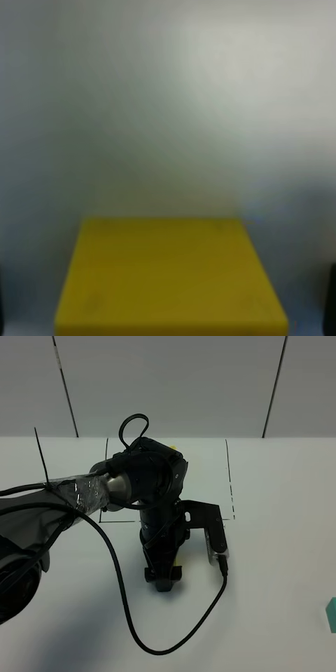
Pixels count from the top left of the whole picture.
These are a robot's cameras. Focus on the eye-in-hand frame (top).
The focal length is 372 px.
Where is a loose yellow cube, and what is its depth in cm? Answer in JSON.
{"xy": [169, 281], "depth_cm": 8.1}
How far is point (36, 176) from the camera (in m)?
0.096
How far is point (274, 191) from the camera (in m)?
0.100
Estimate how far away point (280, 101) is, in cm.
9.1
